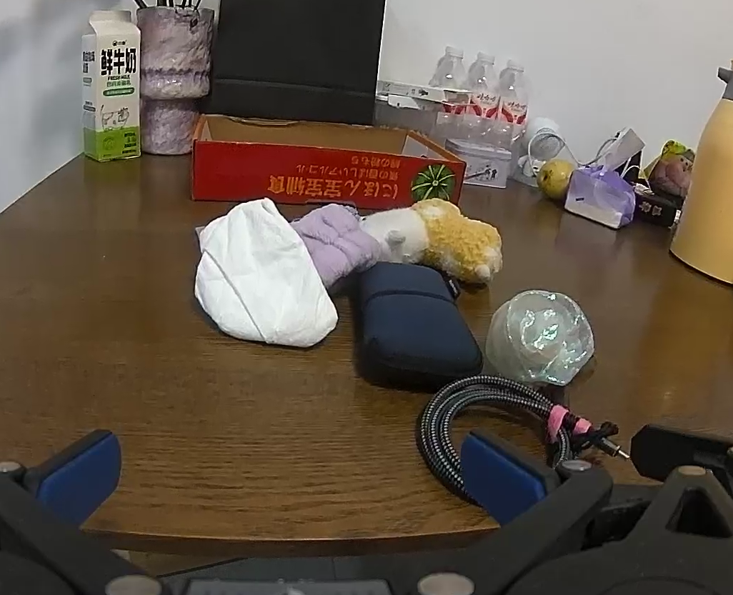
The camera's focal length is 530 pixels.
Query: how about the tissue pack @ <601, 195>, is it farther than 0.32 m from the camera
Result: yes
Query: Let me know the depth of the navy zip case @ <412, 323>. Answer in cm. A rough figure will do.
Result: approximately 33 cm
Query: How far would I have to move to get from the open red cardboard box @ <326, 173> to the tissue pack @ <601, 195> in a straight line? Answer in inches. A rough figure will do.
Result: approximately 18 in
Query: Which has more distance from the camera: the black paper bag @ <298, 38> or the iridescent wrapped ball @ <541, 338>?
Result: the black paper bag
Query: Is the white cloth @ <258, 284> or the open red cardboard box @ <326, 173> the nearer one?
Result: the white cloth
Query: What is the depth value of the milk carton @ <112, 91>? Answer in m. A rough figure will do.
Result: approximately 0.67 m
